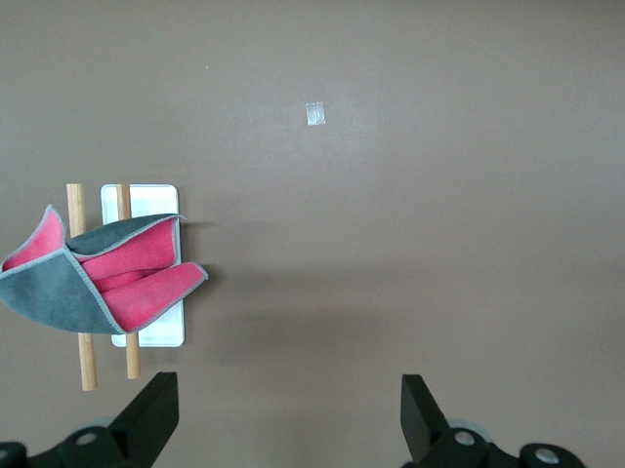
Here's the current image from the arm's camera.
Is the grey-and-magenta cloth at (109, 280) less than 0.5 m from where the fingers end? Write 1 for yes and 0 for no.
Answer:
1
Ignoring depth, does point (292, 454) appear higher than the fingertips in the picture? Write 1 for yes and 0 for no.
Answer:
0.
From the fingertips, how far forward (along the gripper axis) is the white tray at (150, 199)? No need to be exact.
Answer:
Something like 0.38 m.
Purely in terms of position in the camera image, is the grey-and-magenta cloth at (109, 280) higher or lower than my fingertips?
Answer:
In the camera image, the grey-and-magenta cloth at (109, 280) appears higher than the fingertips.
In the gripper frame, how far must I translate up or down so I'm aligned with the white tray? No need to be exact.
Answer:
Moving 0.08 m up aligns it.
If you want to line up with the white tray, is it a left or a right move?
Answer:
Pretty sure it's left.
